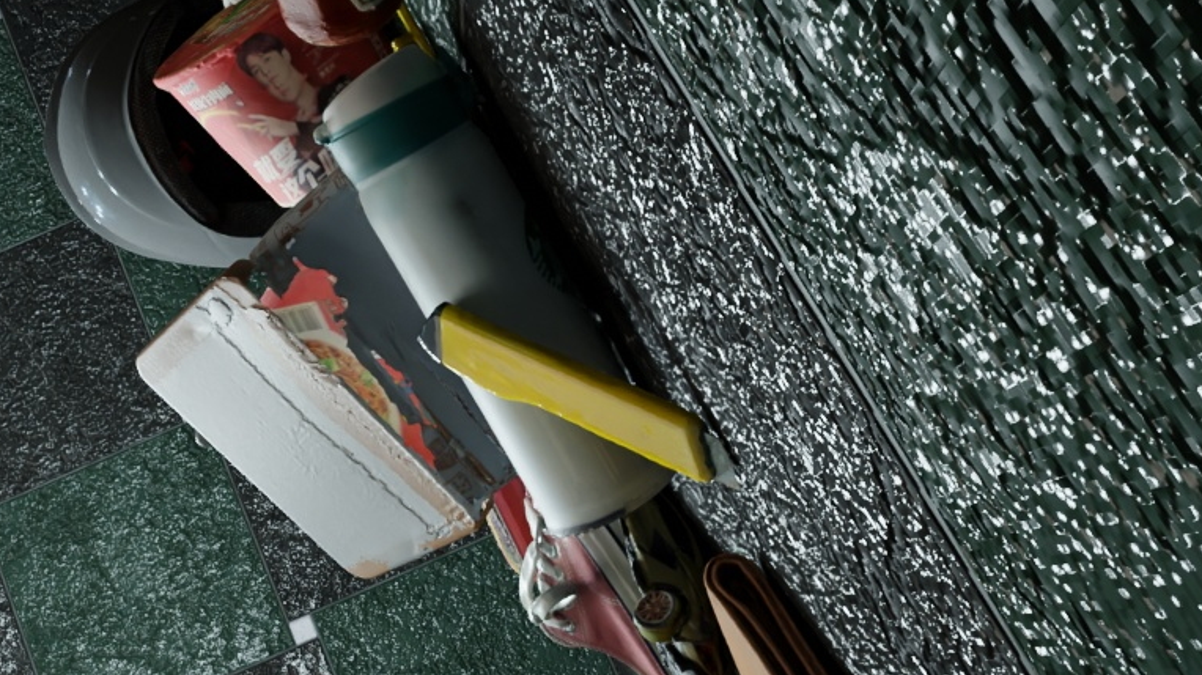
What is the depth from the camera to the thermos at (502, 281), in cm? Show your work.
Opposite edges: (362, 73), (621, 515)
Real span parallel to the image plane ≈ 23.0 cm
Span in pixels = √((621 − 362)² + (515 − 73)²) = 512 px
Focal length ≈ 1440 px
Depth = focal length × real span / span in pixels = 1440 × 23.0 / 512 = 64.7 cm
